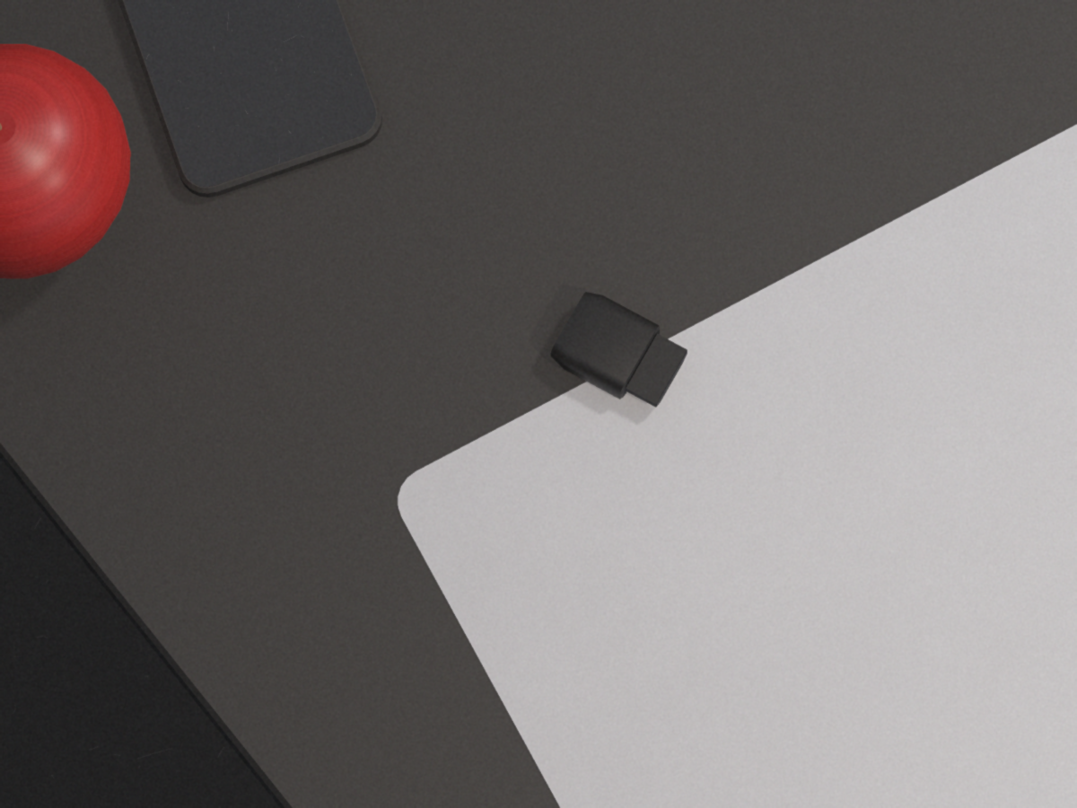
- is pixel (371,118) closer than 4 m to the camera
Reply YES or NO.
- YES
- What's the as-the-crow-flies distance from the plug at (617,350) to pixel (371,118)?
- Somewhere around 0.13 m.
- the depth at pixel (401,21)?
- It's roughly 1.69 m from the lens.
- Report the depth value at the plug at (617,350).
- Estimated at 1.64 m.
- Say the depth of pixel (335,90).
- 1.67 m, roughly.
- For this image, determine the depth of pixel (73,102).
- Depth: 1.61 m.
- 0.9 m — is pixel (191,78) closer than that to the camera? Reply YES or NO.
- NO
